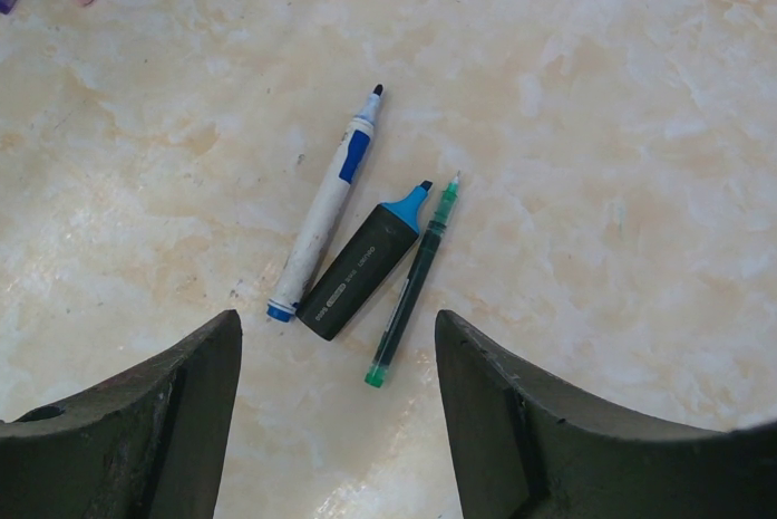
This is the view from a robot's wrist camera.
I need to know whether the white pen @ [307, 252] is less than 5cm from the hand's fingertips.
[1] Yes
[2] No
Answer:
2
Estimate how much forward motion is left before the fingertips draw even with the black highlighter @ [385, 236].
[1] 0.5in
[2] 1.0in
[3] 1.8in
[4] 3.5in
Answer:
4
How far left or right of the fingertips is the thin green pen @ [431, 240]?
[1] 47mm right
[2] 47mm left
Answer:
1
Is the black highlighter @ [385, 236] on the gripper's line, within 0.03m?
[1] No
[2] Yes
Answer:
1
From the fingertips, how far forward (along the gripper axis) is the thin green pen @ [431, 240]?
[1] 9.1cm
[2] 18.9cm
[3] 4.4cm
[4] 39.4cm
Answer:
1
